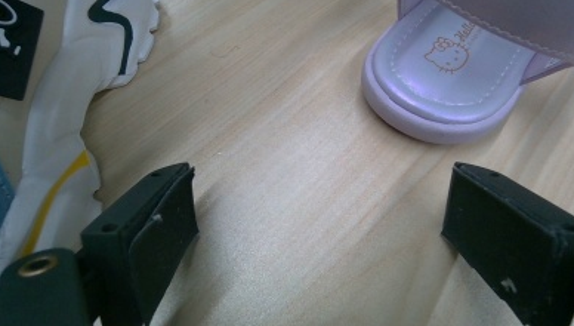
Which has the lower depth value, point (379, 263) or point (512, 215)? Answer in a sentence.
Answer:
The closer one is point (512, 215).
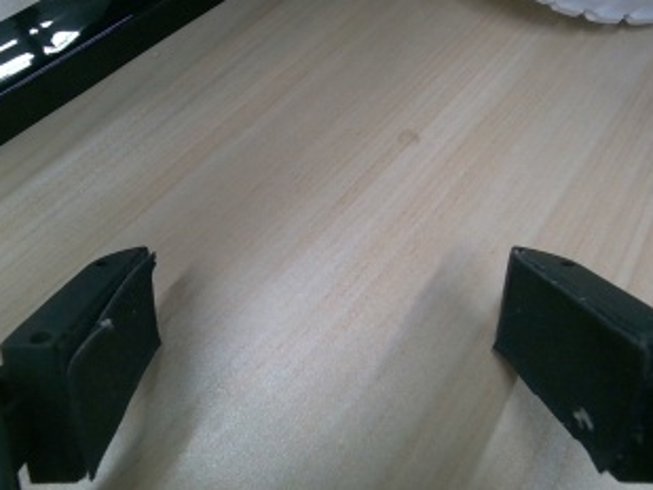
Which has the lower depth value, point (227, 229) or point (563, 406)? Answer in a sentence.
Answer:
The closer one is point (563, 406).
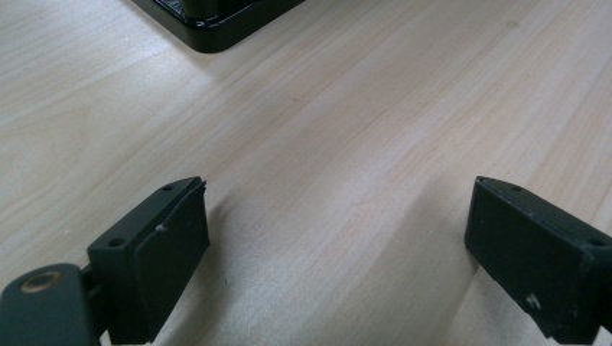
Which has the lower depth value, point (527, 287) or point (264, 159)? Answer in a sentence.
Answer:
The closer one is point (527, 287).
